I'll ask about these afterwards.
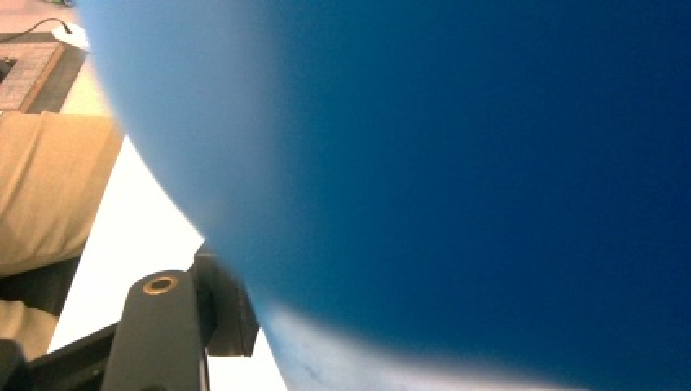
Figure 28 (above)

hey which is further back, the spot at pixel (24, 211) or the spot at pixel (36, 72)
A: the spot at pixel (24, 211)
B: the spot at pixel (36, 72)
B
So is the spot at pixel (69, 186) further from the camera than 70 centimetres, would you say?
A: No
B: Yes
A
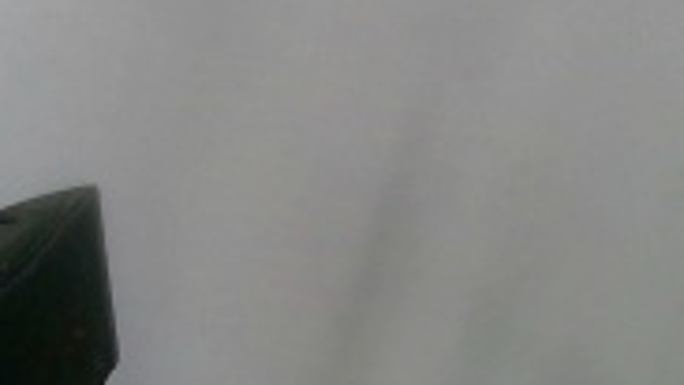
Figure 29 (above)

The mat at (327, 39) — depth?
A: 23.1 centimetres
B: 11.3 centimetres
A
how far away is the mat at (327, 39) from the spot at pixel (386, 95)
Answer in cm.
2.3 centimetres
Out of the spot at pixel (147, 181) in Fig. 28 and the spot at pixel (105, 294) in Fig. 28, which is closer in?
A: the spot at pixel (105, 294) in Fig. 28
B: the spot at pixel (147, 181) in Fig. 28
A
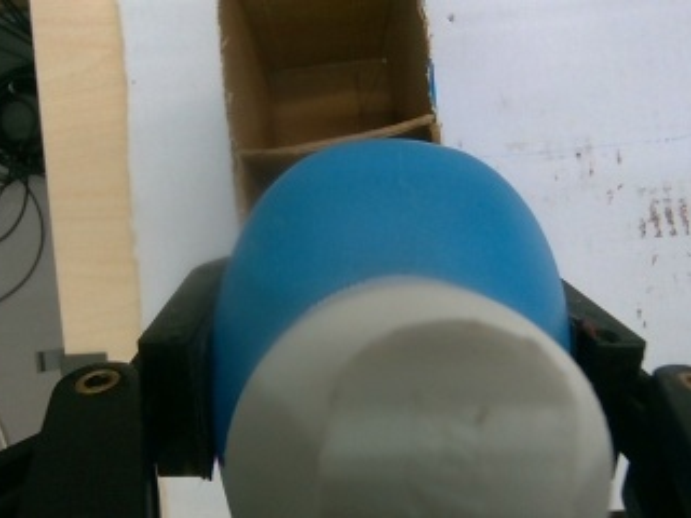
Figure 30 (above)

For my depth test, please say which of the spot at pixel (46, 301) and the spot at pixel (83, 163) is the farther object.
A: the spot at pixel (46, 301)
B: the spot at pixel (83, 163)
A
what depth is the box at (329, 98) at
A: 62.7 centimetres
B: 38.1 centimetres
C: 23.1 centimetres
B
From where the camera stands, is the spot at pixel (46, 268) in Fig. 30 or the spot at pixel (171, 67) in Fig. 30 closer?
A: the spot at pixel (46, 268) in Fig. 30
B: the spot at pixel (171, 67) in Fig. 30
B
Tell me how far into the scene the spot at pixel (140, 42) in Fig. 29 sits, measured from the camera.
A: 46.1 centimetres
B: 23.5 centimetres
B
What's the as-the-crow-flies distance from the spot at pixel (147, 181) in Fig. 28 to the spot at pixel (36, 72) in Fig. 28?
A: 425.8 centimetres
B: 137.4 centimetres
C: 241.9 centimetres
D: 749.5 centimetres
B
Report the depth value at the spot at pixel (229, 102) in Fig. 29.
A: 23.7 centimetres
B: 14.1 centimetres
A
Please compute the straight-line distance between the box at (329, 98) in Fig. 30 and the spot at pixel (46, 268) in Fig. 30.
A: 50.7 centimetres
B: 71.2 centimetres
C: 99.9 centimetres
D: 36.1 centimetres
C
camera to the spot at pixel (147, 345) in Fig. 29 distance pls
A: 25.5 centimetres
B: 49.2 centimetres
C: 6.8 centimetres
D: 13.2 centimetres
A
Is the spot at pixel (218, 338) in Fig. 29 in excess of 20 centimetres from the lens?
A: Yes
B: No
A
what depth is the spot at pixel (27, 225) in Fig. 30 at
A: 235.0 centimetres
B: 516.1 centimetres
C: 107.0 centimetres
C
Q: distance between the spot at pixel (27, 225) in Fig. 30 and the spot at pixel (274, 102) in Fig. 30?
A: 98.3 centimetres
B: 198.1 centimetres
A
